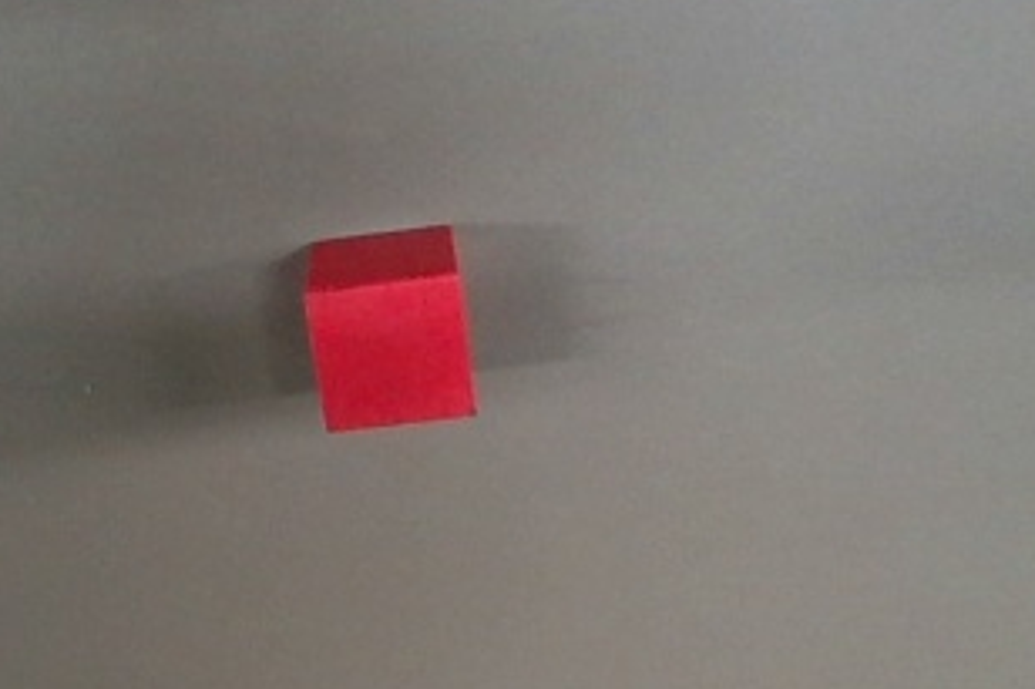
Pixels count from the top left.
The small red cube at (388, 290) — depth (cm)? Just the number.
29.0
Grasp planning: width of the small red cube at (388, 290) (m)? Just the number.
0.035
